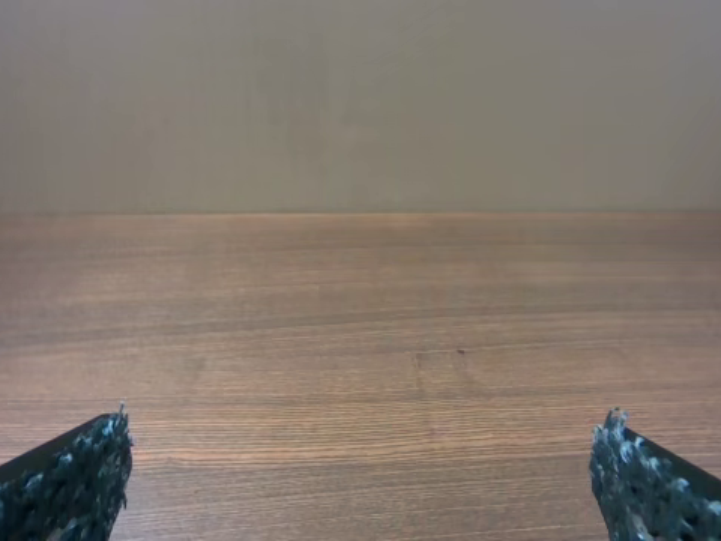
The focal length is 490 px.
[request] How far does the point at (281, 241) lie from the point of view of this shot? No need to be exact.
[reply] 21 inches
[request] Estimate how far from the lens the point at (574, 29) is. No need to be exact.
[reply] 21 inches
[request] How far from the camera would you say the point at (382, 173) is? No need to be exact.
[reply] 24 inches
